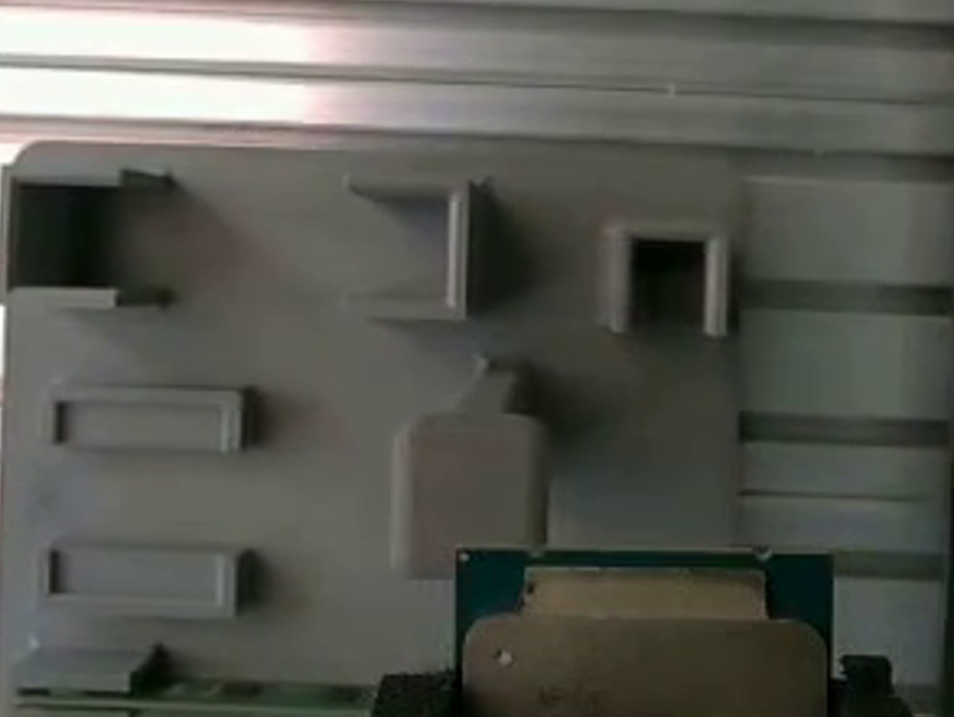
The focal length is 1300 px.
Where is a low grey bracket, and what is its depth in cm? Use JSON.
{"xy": [659, 268], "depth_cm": 37.1}
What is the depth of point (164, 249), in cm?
38.3
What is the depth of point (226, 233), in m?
0.383
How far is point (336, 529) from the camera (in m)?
0.380
